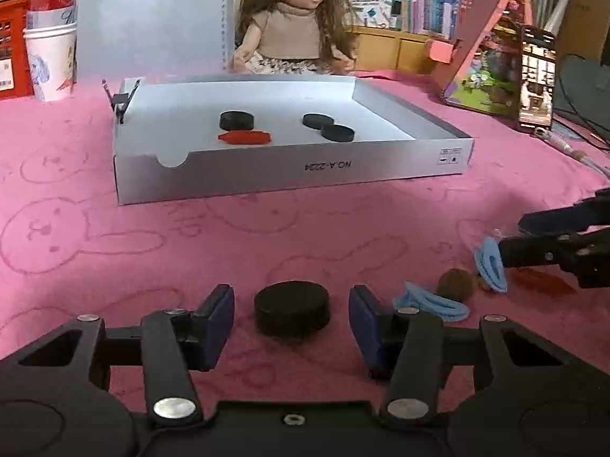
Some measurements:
Under the convention that brightness falls off with distance from the lens in a depth image, which object shows up more dimly, the doll or the black round cap seen at (x=294, y=307)?
A) the black round cap
B) the doll
B
Suppose the photo is turned upside down. Does the black round cap seen at (x=294, y=307) end up nearer the bottom than the doll?
A) yes
B) no
B
A rope from the camera is just long enough to reach the doll. Would it reach the black round cap seen at (x=294, y=307) too?
A) yes
B) no
A
